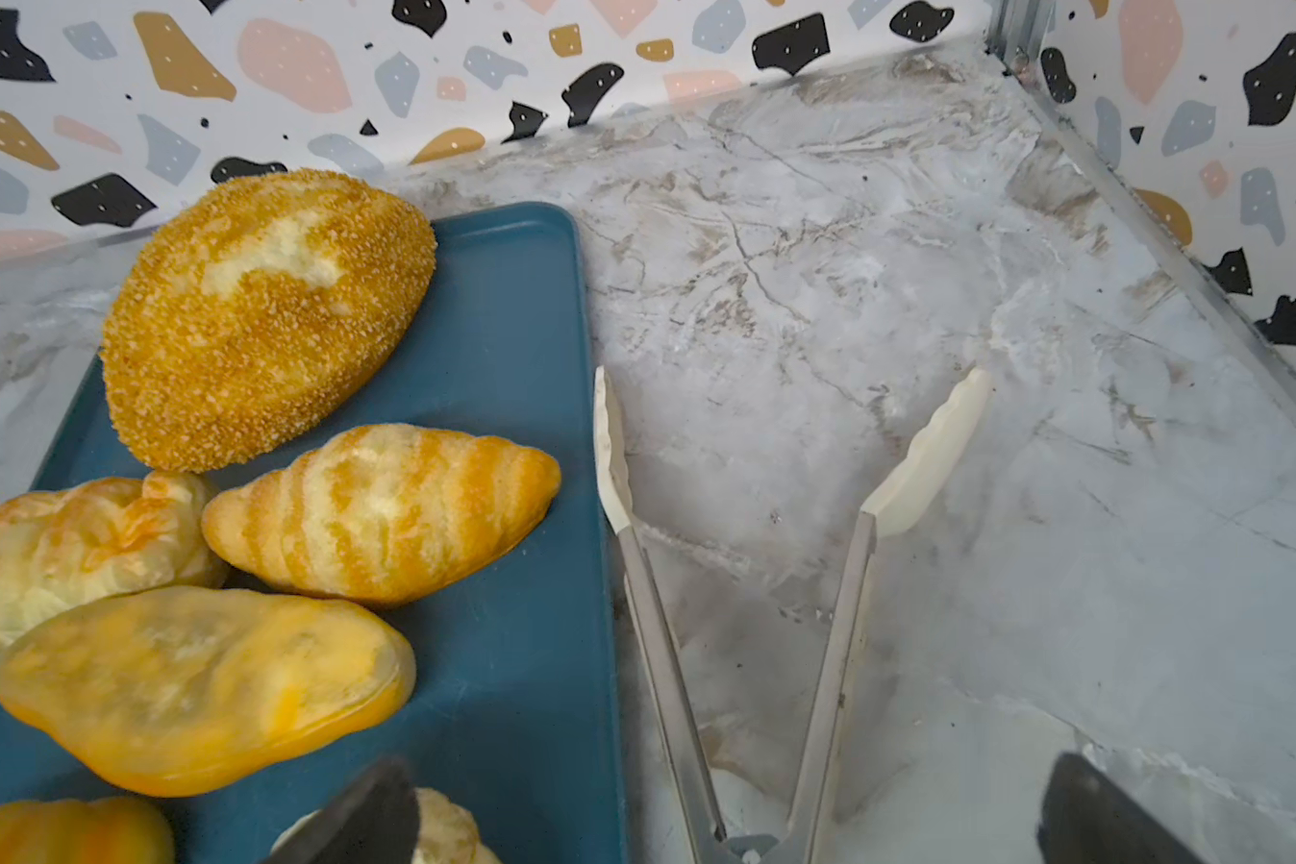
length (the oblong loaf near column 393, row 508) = 12 centimeters
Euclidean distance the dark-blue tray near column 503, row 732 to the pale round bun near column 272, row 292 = 19 centimeters
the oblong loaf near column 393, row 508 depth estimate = 24 centimeters
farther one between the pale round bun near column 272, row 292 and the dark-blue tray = The pale round bun
